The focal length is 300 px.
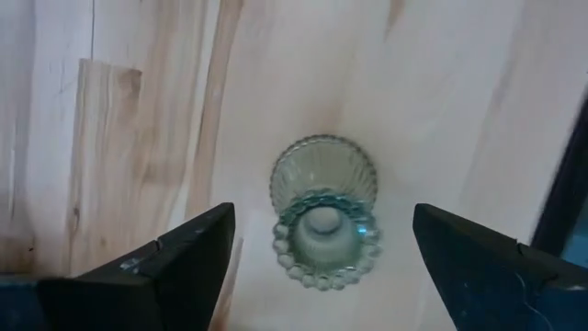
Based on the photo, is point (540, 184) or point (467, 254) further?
point (540, 184)

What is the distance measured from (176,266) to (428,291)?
0.654 ft

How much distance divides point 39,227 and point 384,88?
0.255 metres

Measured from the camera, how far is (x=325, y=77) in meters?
0.191

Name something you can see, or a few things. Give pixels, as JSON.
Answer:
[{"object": "pale green glass cup", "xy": [323, 211]}]

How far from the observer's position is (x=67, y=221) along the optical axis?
0.205m

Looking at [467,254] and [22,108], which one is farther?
[22,108]

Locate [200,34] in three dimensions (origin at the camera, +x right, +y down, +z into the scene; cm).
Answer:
(-6.1, -8.6, 18.8)

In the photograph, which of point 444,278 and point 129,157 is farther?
point 129,157

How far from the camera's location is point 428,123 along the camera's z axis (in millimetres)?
195

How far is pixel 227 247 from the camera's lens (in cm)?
9.8

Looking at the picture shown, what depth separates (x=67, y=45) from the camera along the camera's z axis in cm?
19.0

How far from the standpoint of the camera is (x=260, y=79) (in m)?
0.192

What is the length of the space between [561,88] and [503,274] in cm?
19.4

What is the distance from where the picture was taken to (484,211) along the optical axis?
0.202 m

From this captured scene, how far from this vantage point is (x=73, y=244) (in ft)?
0.680

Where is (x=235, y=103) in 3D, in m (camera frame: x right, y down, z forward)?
(-0.039, -0.043, 0.194)
